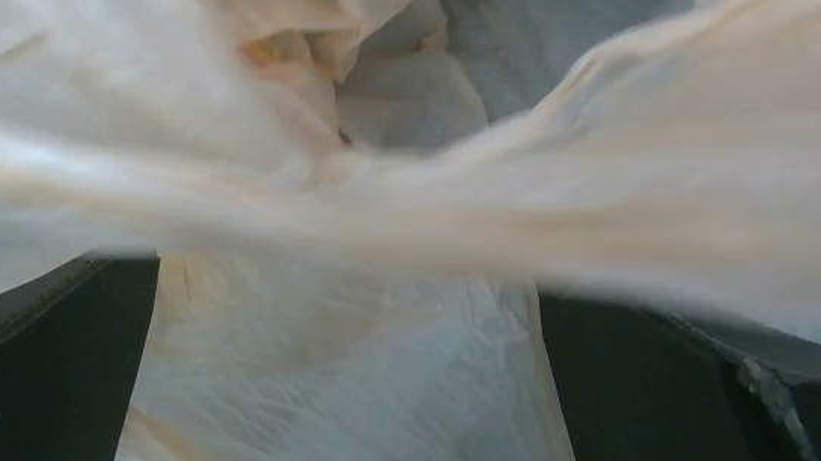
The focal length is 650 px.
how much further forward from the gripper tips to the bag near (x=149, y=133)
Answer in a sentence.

The gripper's remaining advance to be level with the bag near (x=149, y=133) is 16 millimeters.

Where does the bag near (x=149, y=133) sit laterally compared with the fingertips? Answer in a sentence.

The TCP must translate sideways to align with the bag near (x=149, y=133), by 43 millimeters to the left.

